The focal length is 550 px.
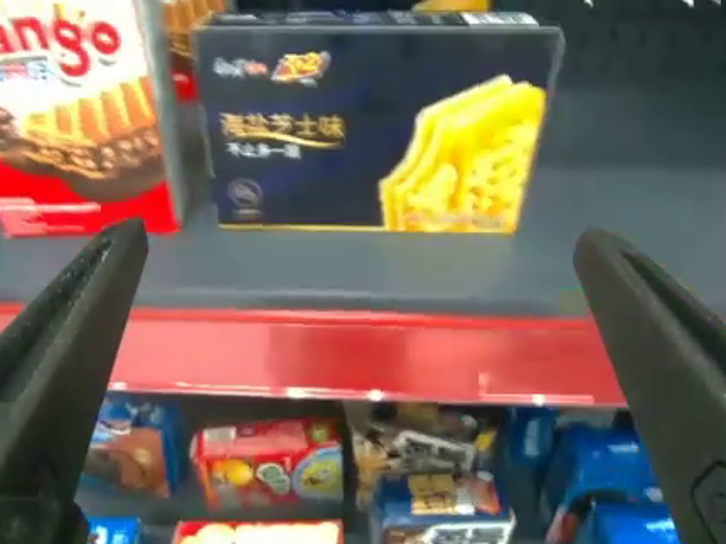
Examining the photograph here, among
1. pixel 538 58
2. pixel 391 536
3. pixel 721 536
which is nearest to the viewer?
pixel 721 536

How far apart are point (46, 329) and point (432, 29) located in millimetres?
205

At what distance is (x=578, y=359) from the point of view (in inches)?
10.32

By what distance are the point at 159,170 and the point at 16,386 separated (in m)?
0.21

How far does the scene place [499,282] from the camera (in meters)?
0.27

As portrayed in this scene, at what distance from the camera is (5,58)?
0.24 meters

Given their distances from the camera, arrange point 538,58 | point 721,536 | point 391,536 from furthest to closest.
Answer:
1. point 391,536
2. point 538,58
3. point 721,536

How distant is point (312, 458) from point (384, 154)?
39.9 cm

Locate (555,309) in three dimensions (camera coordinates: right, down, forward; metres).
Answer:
(0.086, 0.017, 0.257)

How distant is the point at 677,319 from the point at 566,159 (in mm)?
297

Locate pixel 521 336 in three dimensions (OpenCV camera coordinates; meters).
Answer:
(0.071, 0.029, 0.256)

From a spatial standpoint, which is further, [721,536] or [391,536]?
[391,536]

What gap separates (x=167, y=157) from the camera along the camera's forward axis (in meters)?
0.27

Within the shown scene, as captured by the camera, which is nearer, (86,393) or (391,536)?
(86,393)

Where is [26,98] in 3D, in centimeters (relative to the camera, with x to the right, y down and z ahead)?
(-16.2, -8.4, 25.1)

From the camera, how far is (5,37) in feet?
0.77

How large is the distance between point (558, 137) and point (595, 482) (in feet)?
1.04

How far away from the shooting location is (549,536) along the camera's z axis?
21.79 inches

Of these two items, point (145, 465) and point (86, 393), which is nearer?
point (86, 393)

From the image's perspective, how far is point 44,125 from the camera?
0.26 m

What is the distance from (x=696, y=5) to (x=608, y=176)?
20.9 cm

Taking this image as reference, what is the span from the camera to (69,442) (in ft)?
0.28

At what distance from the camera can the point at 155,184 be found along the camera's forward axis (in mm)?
277
